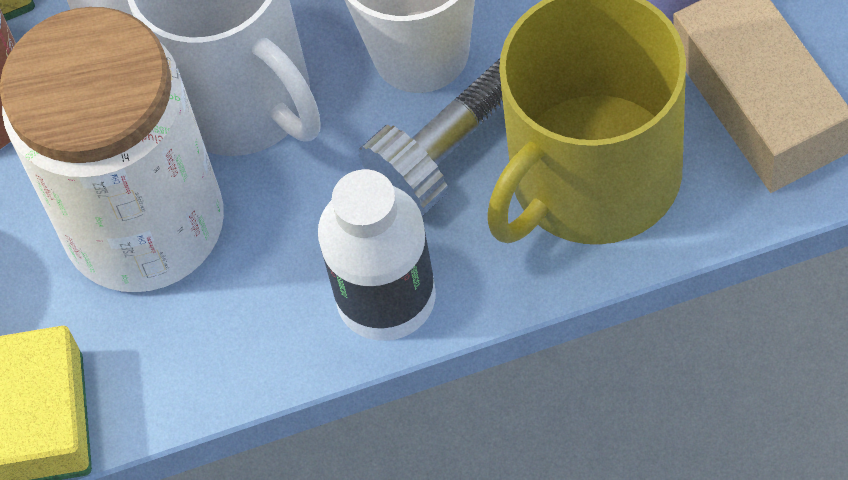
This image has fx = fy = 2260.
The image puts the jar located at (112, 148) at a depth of 105.1 centimeters.
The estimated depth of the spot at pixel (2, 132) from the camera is 120.9 centimeters.
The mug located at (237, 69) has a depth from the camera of 113.7 centimeters.
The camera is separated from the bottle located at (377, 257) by 108.2 centimeters.
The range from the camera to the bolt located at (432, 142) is 116.5 centimeters.
